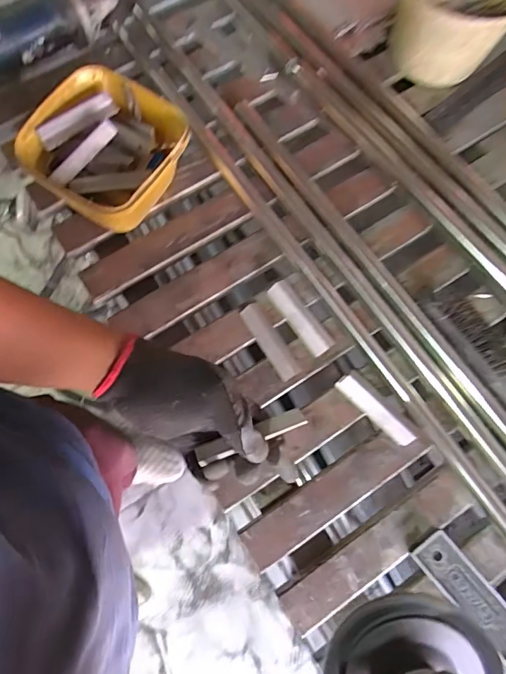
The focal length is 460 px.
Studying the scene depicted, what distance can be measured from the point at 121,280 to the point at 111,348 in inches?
9.48

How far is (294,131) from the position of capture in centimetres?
66.7

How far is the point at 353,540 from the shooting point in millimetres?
543

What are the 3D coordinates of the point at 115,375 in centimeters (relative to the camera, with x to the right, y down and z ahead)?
(-11.6, 3.2, 38.1)

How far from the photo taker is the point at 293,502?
0.545 metres

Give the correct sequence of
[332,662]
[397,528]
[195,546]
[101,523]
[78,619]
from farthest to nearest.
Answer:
1. [195,546]
2. [397,528]
3. [101,523]
4. [78,619]
5. [332,662]

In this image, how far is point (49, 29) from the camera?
621 mm

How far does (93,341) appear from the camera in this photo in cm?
37.8

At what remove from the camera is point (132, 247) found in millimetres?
612

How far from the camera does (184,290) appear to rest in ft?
1.951

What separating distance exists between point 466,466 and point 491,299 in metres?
0.217

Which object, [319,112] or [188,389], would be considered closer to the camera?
[188,389]

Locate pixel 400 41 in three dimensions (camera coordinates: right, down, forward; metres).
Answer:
(0.204, -0.412, 0.656)

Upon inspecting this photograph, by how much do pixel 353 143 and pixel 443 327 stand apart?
0.941ft

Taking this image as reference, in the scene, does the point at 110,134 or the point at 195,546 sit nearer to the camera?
the point at 110,134

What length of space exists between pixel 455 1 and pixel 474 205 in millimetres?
255

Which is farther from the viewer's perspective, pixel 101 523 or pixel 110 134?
pixel 110 134

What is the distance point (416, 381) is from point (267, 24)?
578 mm

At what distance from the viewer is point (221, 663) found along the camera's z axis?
1265mm

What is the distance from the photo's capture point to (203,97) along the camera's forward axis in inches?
26.07

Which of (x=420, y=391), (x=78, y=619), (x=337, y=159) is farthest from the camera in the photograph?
(x=337, y=159)

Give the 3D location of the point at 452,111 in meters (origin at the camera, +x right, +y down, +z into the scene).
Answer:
(0.288, -0.329, 0.692)

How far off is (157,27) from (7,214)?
1.043m
